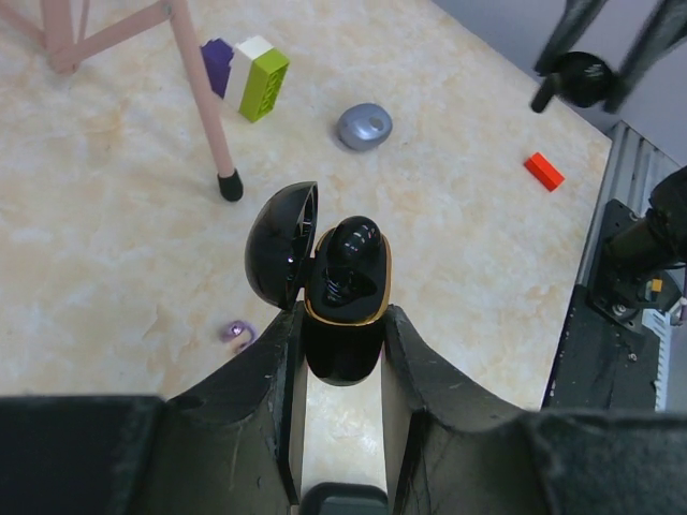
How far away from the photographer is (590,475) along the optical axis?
0.031m

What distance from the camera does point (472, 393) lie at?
8.0 cm

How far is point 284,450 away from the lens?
8.5 cm

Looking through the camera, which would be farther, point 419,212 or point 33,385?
point 419,212

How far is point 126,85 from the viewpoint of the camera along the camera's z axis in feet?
1.370

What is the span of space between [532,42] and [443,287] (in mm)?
505

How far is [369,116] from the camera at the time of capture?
1.576 feet

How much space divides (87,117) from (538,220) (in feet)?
1.582

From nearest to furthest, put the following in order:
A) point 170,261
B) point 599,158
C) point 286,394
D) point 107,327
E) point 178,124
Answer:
point 286,394
point 107,327
point 170,261
point 178,124
point 599,158

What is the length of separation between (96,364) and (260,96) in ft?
0.871

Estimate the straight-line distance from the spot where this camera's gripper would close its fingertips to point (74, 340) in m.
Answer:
0.238

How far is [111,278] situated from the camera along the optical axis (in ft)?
1.089

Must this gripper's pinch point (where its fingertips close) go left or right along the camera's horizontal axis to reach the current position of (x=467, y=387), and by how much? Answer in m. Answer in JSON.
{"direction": "right", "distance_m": 0.023}

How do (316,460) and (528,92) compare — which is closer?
(316,460)

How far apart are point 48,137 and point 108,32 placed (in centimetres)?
10.7

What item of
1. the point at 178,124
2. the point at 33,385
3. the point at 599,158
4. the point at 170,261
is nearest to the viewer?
the point at 33,385

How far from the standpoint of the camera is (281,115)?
47.4 cm

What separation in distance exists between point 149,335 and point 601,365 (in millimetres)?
429

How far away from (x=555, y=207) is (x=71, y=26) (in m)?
0.534

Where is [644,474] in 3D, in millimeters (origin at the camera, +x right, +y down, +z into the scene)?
(20, 15, 31)

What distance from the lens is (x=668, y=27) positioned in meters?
0.126

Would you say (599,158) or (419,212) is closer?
(419,212)

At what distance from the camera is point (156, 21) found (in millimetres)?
291

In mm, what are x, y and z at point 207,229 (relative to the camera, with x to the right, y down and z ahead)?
(-111, -23, 380)

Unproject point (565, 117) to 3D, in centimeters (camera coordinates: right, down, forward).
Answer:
(33.4, -21.1, 69.6)

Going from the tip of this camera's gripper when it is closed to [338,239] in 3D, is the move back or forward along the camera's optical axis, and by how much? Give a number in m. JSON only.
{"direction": "back", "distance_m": 0.018}

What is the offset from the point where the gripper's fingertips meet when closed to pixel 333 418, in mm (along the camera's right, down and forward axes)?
(-7, 101, 196)
